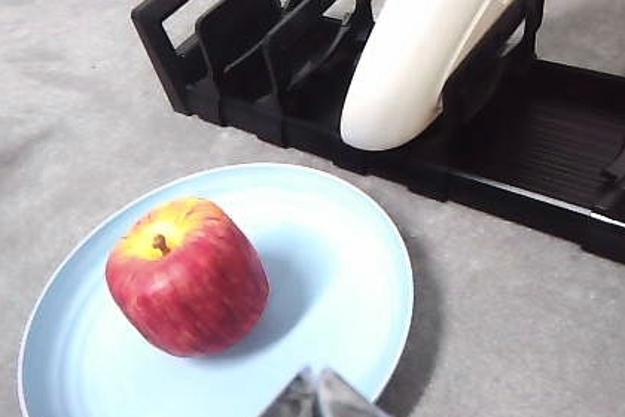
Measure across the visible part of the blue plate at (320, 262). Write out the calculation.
Physical span ≈ 20.1 cm
Opposite edges: (22, 412), (397, 230)
Apparent span = sqrt((397 - 22)^2 + (412 - 230)^2) = 417 px
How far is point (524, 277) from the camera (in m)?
0.336
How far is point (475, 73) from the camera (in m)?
0.339
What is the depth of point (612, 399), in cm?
28.7
